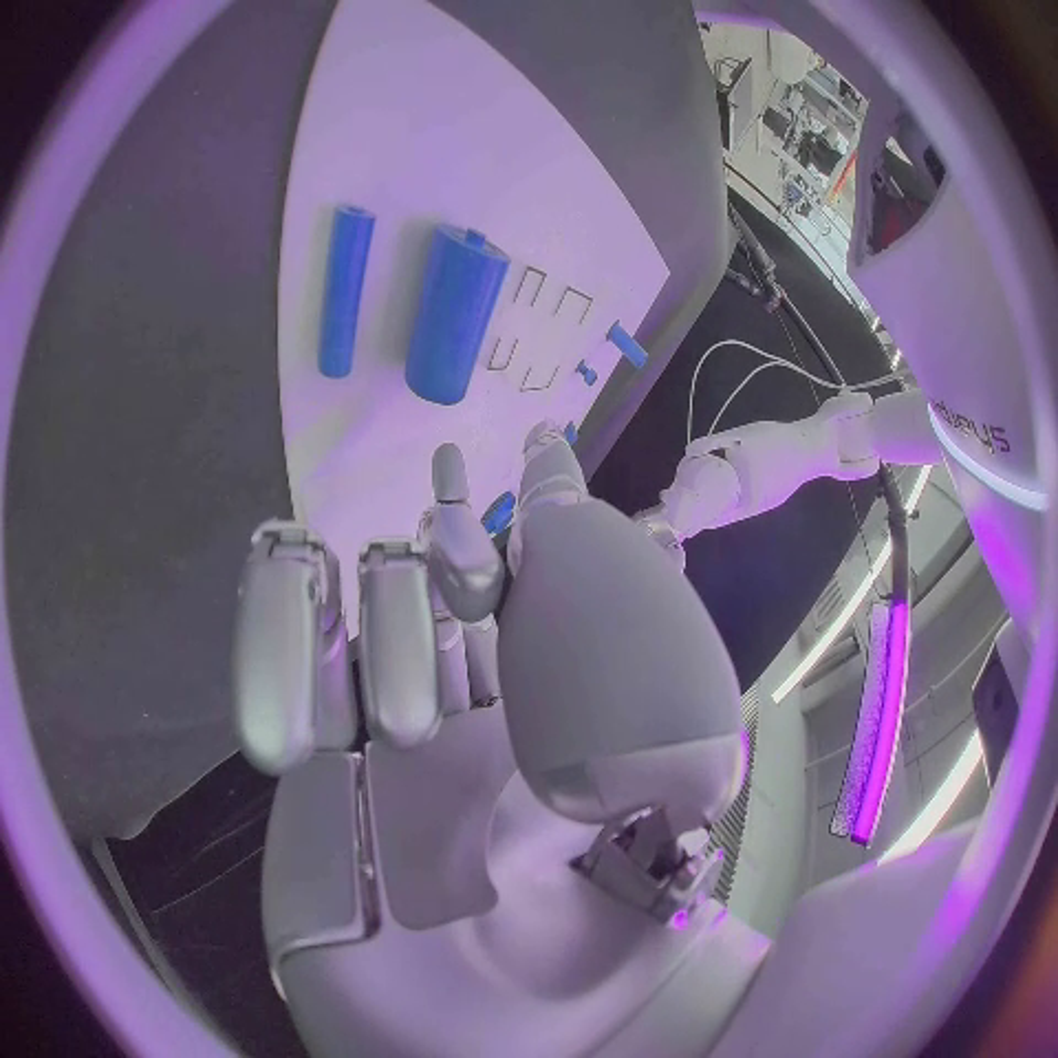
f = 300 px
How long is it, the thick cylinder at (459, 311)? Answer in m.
Around 0.060m

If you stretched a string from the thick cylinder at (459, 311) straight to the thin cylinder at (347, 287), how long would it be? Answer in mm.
Around 43mm

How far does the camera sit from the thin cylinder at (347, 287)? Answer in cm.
Around 8.1cm

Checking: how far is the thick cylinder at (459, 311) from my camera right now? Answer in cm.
Around 10.2cm

